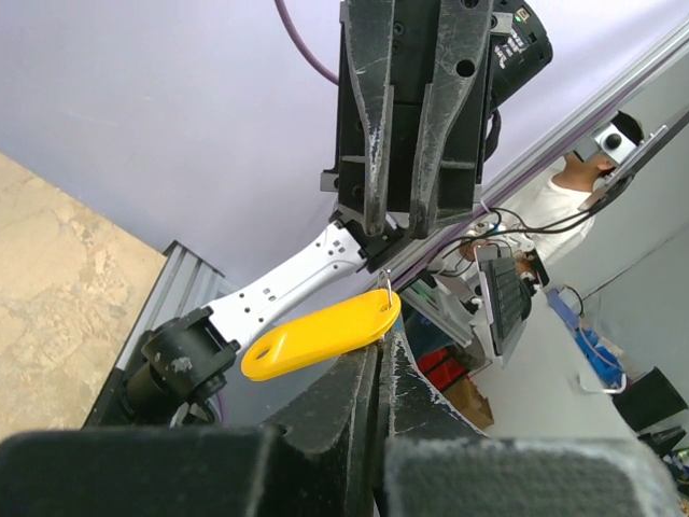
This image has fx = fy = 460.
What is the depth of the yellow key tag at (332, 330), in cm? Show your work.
Actual size ≈ 4.7 cm
Edge pixels: (241, 366), (400, 305)
Apparent size = √((400 - 241)² + (366 - 305)²) = 170 px
Depth = focal length × actual size / apparent size = 460 × 4.7 / 170 = 12.7 cm
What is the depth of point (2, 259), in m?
0.521
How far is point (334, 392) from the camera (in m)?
0.091
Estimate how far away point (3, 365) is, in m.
0.453
